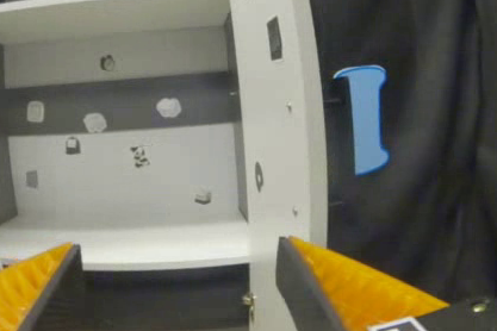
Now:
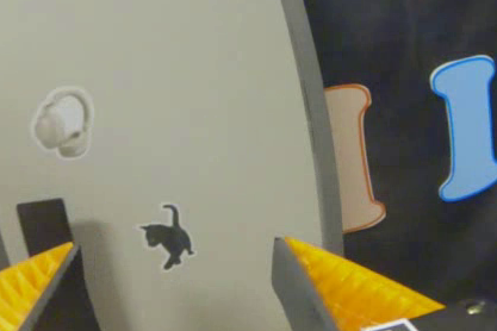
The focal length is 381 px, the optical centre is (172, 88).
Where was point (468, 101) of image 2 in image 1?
[365, 101]
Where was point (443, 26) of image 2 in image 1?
[349, 40]
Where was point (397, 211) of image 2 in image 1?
hidden
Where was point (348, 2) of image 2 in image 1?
hidden
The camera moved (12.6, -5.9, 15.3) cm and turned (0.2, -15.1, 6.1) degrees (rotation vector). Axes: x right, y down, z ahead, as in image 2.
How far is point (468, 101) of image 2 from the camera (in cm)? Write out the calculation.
Same point in image 1: (365, 101)
Lens distortion: too large to triangulate
Depth ≈ 57.7 cm
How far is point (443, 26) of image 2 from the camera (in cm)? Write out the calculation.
Same point in image 1: (349, 40)
Lens distortion: too large to triangulate
Depth ≈ 59.5 cm
